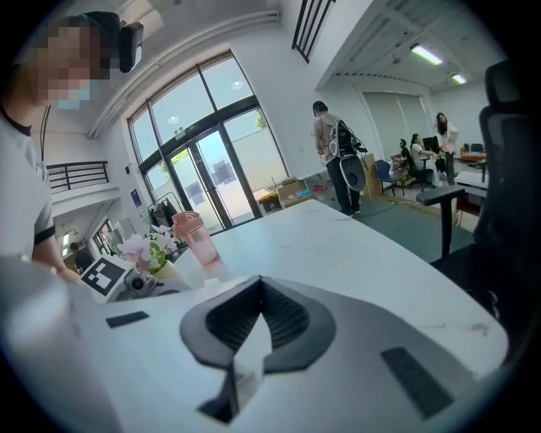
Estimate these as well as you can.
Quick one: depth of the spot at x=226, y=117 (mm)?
2244
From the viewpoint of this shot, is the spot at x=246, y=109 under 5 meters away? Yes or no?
Yes
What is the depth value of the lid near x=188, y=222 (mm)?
346
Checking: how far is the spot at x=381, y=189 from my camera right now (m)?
2.155
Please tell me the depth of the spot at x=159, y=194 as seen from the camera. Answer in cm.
277.2
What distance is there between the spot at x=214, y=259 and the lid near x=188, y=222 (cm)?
14.5
